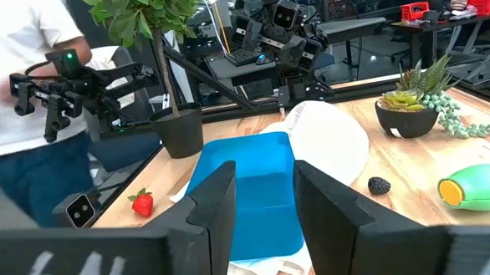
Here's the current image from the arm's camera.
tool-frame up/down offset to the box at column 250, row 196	Down: 17.5 cm.
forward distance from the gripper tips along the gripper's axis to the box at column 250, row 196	23.2 cm.
